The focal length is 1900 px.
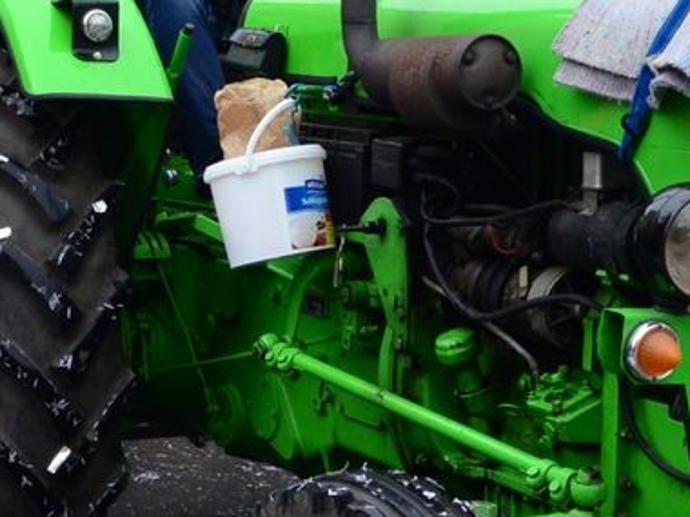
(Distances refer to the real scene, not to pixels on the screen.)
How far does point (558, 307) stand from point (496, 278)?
5.5 inches

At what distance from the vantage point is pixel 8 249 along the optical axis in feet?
11.4

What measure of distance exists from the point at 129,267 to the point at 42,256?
2.00 feet

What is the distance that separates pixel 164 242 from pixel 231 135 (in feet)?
2.52

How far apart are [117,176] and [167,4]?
1.24 ft

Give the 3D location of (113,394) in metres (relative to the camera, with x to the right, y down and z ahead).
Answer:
(-0.43, 0.25, 3.52)

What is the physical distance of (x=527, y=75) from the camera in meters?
3.06

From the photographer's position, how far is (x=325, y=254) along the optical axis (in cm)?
348

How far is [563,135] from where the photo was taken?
297 cm

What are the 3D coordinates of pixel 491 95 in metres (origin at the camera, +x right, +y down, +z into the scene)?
(0.22, -0.25, 2.86)

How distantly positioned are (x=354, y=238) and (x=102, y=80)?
621 millimetres

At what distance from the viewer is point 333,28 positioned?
3.49 meters

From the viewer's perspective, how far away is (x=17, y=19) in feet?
11.9

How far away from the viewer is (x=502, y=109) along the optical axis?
294cm

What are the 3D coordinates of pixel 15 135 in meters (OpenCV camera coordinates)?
(-0.63, -0.24, 3.60)

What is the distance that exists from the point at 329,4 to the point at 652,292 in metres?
1.12

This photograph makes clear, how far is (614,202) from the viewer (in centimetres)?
286

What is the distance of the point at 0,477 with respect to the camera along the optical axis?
3.50 meters
